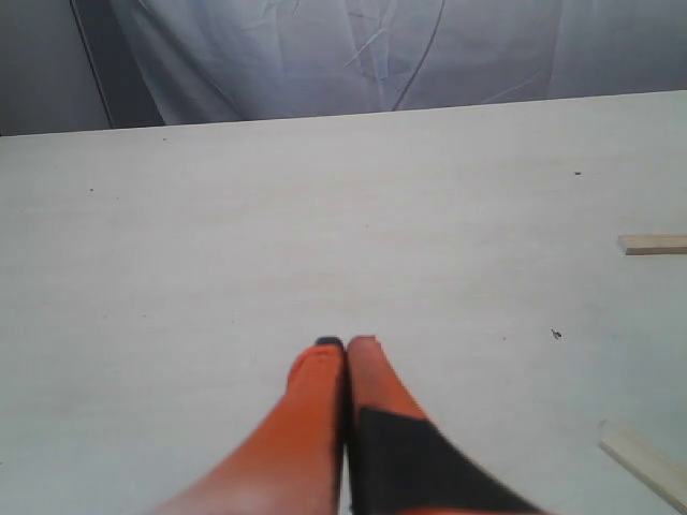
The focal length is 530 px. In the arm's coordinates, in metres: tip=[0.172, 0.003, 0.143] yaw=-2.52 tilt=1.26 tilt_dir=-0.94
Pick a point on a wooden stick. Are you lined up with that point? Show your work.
Wooden stick: pixel (652, 467)
Spot straight below the gripper: below the picture
Error right in the picture ≈ 0.153 m
Error up in the picture ≈ 0.065 m
Picture right, in the arm's axes = (cos(yaw), sin(yaw)) = (cos(-2.52), sin(-2.52)) = (-0.813, -0.582)
Picture up, in the arm's axes = (-sin(yaw), cos(yaw)) = (0.582, -0.813)
Move = error right * picture right + error up * picture up = 0.153 * (-0.813, -0.582) + 0.065 * (0.582, -0.813) = (-0.087, -0.142) m
Target = tip + move = (0.172, 0.003) + (-0.087, -0.142) = (0.085, -0.139) m
Distance to move = sqrt((-0.087)^2 + (-0.142)^2) = 0.167 m
Lined up (within 0.02 m)? 0.167 >= 0.02, so no
